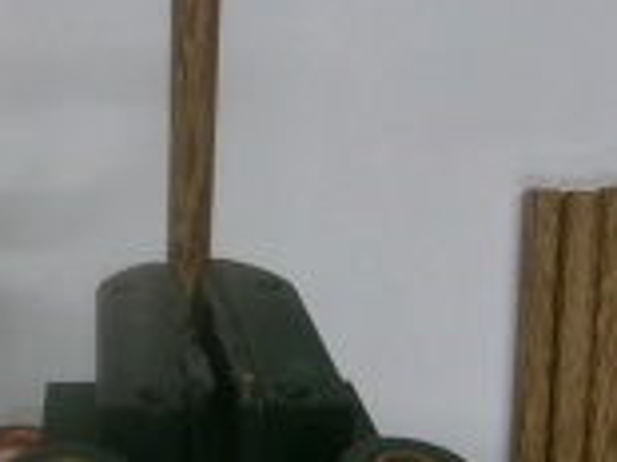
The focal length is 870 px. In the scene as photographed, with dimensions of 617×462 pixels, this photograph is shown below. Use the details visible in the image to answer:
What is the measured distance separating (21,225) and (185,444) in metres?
0.130

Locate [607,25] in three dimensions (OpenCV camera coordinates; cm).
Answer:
(6.4, -4.5, 21.4)

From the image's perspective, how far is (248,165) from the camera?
20.2cm

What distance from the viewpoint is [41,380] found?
0.634 feet

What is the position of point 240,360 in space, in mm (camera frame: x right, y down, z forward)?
(-7, 13, 85)

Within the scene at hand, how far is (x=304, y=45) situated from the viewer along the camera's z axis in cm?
20.5

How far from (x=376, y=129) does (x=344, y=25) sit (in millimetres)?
25

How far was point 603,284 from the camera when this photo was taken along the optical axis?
0.201 m

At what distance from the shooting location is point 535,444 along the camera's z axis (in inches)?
7.80

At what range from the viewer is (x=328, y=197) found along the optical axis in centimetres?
20.4

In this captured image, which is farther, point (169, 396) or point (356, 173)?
point (356, 173)

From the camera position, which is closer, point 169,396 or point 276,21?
point 169,396

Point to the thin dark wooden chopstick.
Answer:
[193, 13]

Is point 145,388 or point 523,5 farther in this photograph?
point 523,5

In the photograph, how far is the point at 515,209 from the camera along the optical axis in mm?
209

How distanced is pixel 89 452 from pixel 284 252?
131 mm

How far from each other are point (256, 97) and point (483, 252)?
62 millimetres

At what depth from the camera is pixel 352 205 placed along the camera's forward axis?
204mm
